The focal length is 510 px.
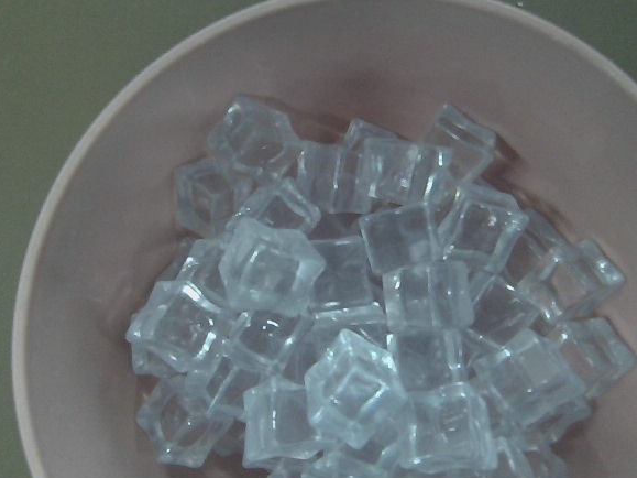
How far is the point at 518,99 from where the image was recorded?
16.9cm

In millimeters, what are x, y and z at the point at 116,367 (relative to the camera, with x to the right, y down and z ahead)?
(-70, 44, 176)

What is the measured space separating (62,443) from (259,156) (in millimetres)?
107

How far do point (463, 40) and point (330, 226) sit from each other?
0.07 metres

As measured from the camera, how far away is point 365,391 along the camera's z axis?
0.15 m

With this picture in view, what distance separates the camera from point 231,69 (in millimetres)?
157

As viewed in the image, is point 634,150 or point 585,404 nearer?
point 634,150

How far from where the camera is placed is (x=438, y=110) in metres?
0.19

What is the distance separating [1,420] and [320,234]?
17.5cm

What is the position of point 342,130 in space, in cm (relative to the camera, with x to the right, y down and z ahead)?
(1.0, -4.3, 20.4)

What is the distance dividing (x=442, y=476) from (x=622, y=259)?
9.4 centimetres

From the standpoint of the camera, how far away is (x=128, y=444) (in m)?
0.17

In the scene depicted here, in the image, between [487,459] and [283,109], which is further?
[283,109]

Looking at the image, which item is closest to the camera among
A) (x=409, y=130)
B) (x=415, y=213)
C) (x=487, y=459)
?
(x=487, y=459)

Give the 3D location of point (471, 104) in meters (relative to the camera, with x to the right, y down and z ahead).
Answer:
(0.053, -0.047, 0.181)

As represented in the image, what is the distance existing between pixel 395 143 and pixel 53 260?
0.370 feet

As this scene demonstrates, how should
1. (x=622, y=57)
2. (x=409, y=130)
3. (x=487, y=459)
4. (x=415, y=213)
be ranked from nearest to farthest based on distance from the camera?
(x=487, y=459) → (x=415, y=213) → (x=409, y=130) → (x=622, y=57)

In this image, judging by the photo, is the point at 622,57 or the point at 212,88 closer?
the point at 212,88

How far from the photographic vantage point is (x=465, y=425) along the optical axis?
0.15 metres

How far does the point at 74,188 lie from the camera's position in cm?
14.1

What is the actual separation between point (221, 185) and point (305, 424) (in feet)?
0.28

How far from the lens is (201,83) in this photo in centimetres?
15.5

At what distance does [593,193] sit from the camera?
0.17 m
